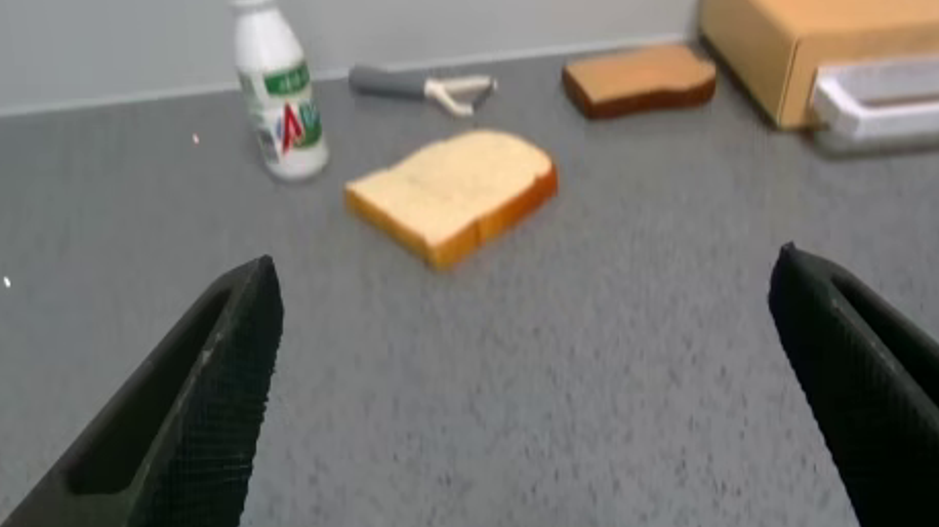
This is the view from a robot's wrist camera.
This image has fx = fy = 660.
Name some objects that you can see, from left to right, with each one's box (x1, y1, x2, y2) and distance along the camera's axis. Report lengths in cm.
1. bread slice: [344, 131, 558, 271], 45.1 cm
2. gray peeler: [349, 66, 496, 117], 60.2 cm
3. bread slice: [562, 45, 716, 119], 55.6 cm

